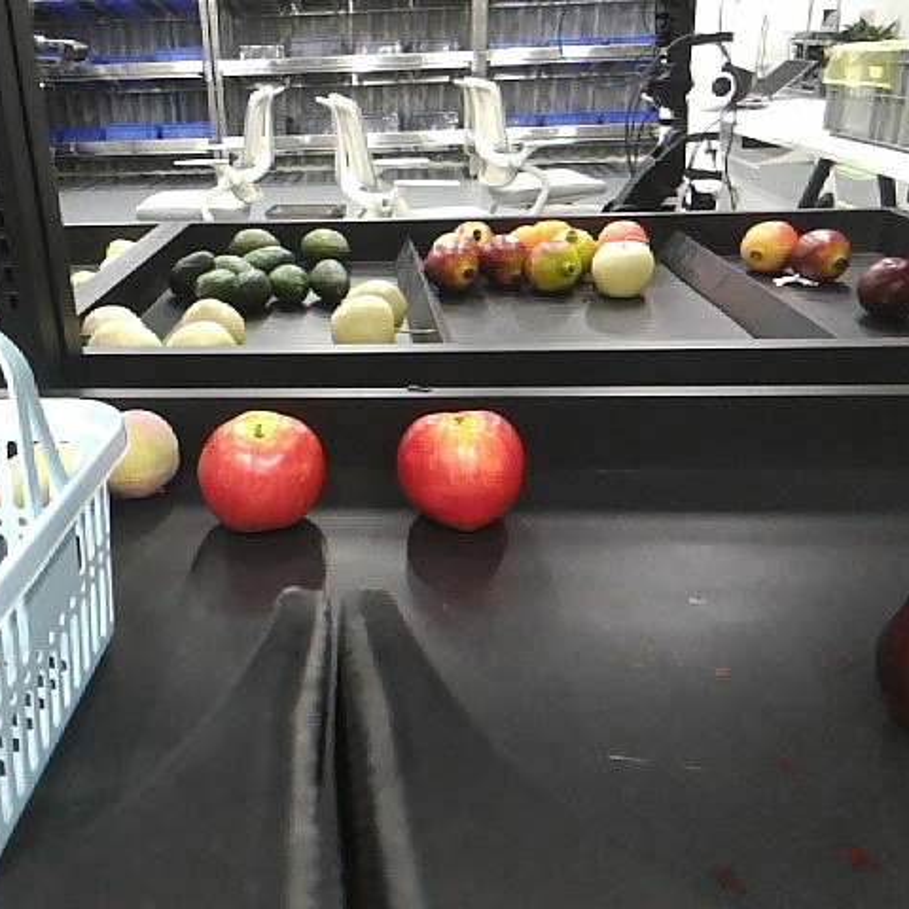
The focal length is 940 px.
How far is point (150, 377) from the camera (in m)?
0.936
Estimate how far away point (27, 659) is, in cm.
44.6
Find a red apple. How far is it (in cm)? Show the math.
Location: (461, 463)
Opposite edges: (398, 470), (523, 470)
Size in pixels = 523 - 398 = 125 px
Actual size ≈ 9.4 cm
Depth = focal length × actual size / size in pixels = 940 × 9.4 / 125 = 70.7 cm
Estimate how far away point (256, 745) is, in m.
0.080
